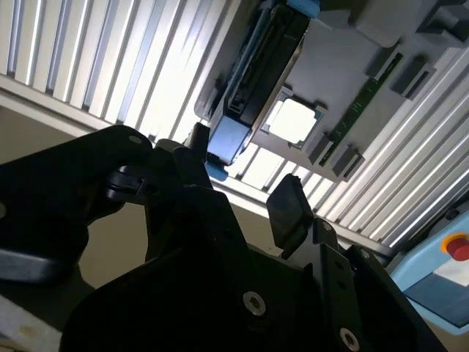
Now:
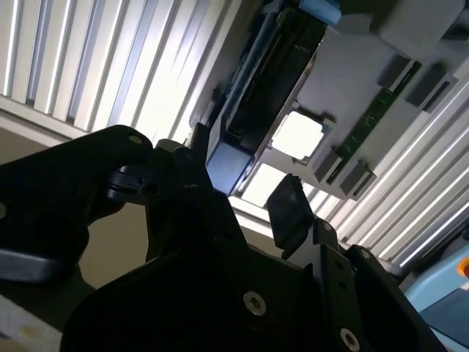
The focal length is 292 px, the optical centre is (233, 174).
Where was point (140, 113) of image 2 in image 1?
[150, 97]
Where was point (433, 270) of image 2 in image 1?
[419, 249]
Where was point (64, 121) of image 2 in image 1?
[79, 108]
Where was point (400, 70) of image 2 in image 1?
[384, 61]
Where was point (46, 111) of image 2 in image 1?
[64, 99]
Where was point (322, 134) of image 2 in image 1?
[315, 120]
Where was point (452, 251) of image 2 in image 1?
[436, 231]
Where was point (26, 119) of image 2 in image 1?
[45, 106]
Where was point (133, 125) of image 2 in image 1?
[142, 111]
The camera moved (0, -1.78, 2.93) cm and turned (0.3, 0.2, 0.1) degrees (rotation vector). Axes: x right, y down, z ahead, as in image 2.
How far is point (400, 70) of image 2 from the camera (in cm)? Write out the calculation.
Same point in image 1: (384, 61)
Lens distortion: small
Without the rotation = (384, 61) rotated by (-0.3, -0.2, -0.1) degrees = (382, 63)
Shift in x = 382 - 400 = -18 px
Pixels from centre = 382 - 233 = 149 px
Depth = (focal length * move right - pixels from centre * move ahead) / shift = (292 * 0 - 149 * 2.93) / (-18) = (0 - 436.57) / (-18) = -436.57 / (-18) = 24.3 cm
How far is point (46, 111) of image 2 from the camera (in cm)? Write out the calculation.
Same point in image 1: (64, 99)
Lens distortion: small
Without the rotation = (64, 99) rotated by (-0.3, -0.2, -0.1) degrees = (63, 101)
Shift in x = 63 - 46 = 17 px
Pixels from centre = 63 - 233 = -170 px
Depth = (focal length * move right - pixels from centre * move ahead) / shift = (292 * 0 - (-170) * 2.93) / 17 = (0 - (-498.1)) / 17 = 498.1 / 17 = 29.3 cm
